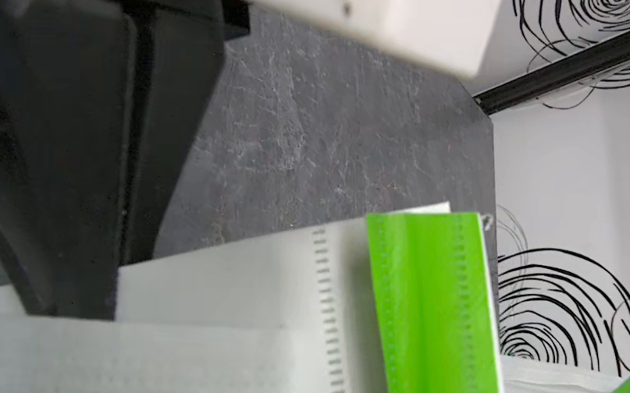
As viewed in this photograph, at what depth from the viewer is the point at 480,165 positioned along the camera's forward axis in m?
0.80

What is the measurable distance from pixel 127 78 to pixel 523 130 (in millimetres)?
852

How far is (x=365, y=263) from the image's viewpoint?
109 mm

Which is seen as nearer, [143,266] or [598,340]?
[143,266]

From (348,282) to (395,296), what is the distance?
0.01 meters

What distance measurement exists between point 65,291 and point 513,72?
0.86 metres

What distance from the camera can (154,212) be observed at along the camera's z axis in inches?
5.04

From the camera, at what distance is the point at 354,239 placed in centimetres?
11.1

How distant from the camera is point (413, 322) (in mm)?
100

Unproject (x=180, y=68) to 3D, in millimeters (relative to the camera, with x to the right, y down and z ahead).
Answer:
(-27, -25, 124)

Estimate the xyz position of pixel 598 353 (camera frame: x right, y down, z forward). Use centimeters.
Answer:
(39.2, 20.2, 65.1)

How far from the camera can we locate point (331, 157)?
1.718ft

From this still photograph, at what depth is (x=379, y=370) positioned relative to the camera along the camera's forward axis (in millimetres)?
104

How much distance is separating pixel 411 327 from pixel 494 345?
0.054ft

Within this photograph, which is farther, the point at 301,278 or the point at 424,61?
the point at 301,278

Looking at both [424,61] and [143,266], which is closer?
[424,61]

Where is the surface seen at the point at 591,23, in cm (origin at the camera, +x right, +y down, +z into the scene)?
(42.7, -24.9, 75.6)

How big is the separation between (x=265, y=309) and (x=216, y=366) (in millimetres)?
16

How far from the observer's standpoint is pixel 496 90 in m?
0.89

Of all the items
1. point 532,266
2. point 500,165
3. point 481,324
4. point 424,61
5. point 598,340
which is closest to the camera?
point 424,61

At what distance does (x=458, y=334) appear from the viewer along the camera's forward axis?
0.10 m

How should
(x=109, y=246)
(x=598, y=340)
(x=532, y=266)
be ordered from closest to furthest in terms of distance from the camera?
(x=109, y=246), (x=598, y=340), (x=532, y=266)

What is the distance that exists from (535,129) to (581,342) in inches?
13.72
